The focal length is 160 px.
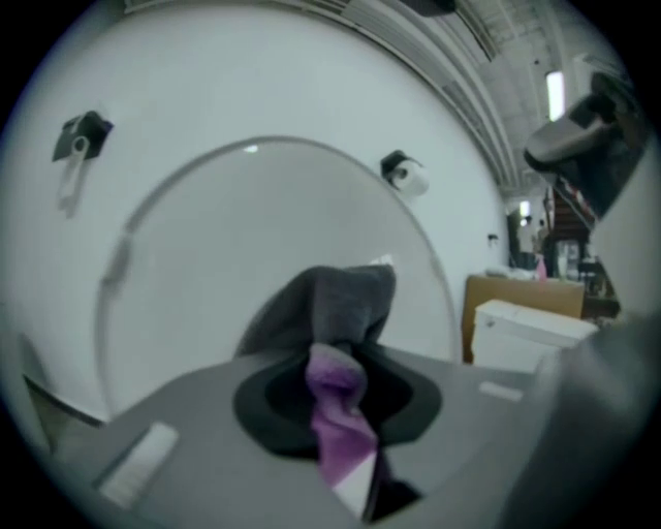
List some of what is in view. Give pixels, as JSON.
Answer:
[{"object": "lid", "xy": [195, 279]}, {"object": "cloth", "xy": [346, 301]}]

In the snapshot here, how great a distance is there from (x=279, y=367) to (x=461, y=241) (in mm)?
1204

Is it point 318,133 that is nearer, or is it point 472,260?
point 318,133

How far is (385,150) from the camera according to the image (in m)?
0.527

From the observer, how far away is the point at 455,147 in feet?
3.111

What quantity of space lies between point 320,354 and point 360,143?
638 mm

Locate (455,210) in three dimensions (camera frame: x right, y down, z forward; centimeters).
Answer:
(81.4, -35.7, 82.2)

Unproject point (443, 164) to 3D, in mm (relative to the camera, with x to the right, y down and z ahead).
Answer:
(731, -651, 775)

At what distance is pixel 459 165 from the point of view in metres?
0.928

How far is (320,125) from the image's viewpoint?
40.0 cm

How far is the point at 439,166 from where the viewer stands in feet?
2.435

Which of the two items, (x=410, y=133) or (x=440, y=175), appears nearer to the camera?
(x=410, y=133)

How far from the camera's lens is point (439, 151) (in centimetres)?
76.4

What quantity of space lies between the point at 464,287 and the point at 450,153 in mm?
1022

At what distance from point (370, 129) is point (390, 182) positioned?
0.245m

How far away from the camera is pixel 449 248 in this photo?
762 mm

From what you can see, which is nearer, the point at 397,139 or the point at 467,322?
the point at 397,139

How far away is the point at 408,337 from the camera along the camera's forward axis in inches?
6.26
